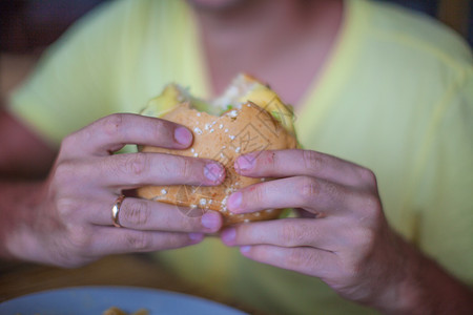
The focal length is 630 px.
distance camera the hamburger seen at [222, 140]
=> 40.4 cm.
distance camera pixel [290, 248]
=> 41.4 cm.
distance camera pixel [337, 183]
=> 40.2 cm.
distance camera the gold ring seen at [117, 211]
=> 40.5 cm.
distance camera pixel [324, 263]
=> 41.6 cm.
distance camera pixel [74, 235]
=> 42.5 cm.
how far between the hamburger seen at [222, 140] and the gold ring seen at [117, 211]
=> Around 8.2 cm, point to point.
